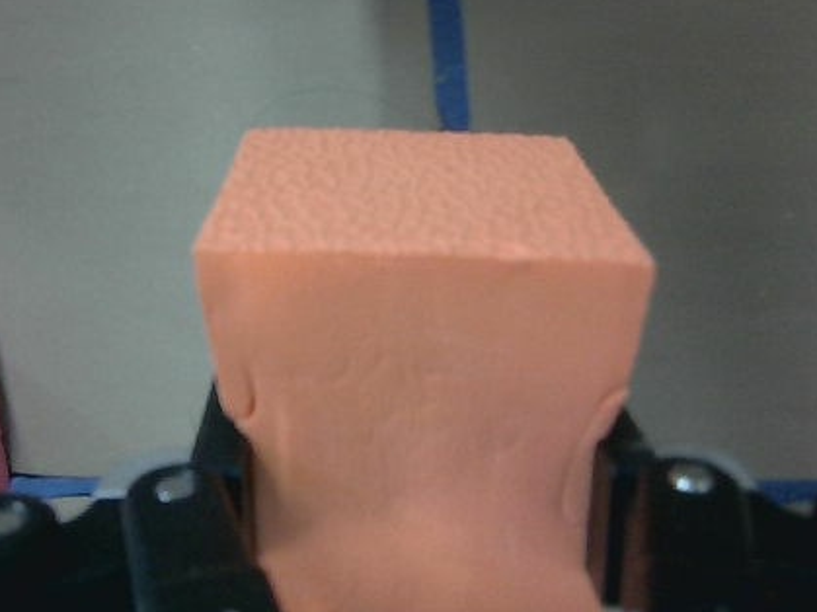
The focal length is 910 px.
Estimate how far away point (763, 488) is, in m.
0.30
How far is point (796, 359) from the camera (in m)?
0.28
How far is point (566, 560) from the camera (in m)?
0.14
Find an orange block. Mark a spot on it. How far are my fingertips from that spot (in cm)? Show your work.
Where the fingertips would meet: pixel (409, 395), depth ≈ 15.9 cm
Orange block: pixel (426, 299), depth ≈ 12.1 cm
Ahead = object depth − fingertip depth = 12.1 − 15.9 = -3.8 cm
Right of the fingertips ≈ -0.1 cm
Down from the fingertips ≈ -2.2 cm
Distance = √(ahead² + right² + down²) = √((-3.8)² + (-0.1)² + (-2.2)²) = 4.4 cm
